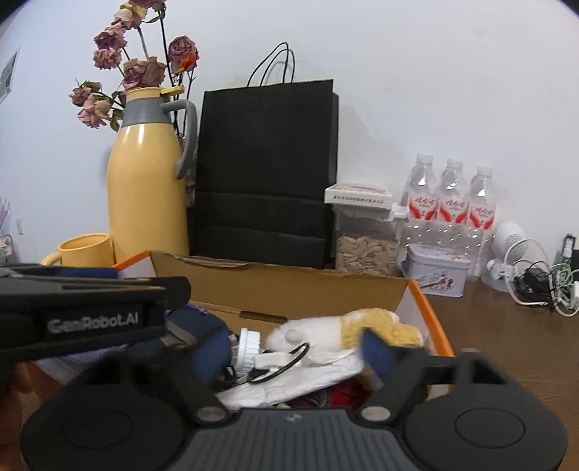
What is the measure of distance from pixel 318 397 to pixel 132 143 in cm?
41.8

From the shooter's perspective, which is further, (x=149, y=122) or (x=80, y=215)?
(x=80, y=215)

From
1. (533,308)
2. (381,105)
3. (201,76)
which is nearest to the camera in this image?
(533,308)

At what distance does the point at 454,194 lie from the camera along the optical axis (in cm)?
45.8

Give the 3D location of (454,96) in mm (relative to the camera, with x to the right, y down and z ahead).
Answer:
(325, -289, 440)

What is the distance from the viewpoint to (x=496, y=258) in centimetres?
45.4

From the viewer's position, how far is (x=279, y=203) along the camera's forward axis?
0.469 metres

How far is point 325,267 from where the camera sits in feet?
1.613

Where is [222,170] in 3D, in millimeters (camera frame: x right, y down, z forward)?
(-123, -121, 495)

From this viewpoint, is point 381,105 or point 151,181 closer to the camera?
point 151,181

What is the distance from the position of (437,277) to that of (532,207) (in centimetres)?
32.1

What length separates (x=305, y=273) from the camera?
0.301m

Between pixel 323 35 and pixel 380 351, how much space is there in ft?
1.997

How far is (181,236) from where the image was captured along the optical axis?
443 mm

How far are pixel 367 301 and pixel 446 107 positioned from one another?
431mm

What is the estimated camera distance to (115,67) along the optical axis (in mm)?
446

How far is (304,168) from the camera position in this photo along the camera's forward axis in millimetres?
444

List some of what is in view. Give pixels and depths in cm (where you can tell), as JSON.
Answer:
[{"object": "yellow-white plush toy", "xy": [350, 325], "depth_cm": 21.5}, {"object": "small tin", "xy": [437, 270], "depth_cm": 39.7}, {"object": "black cable", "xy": [297, 358]}]
